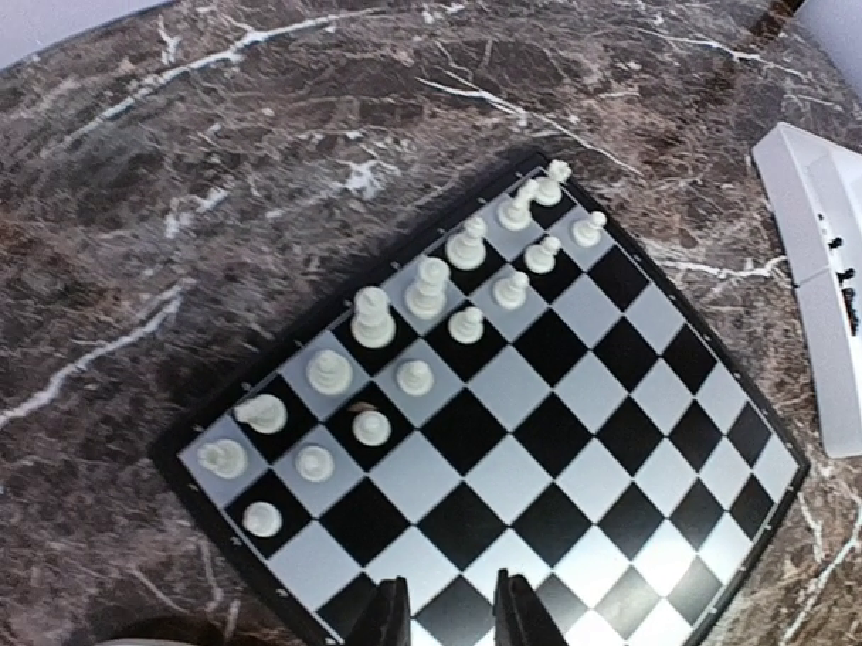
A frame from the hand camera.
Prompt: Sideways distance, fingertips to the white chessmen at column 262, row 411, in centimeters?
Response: left 8.1

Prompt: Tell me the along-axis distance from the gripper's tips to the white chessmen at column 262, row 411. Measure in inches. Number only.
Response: 4.3

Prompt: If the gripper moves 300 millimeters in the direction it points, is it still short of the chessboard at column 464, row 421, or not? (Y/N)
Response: N

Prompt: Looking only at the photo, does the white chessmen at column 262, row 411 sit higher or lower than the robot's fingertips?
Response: higher

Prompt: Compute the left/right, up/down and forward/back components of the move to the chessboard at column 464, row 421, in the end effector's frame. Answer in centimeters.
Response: right 0.7, down 4.1 and forward 13.0

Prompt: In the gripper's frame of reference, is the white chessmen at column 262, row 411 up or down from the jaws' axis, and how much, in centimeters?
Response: down 2.4

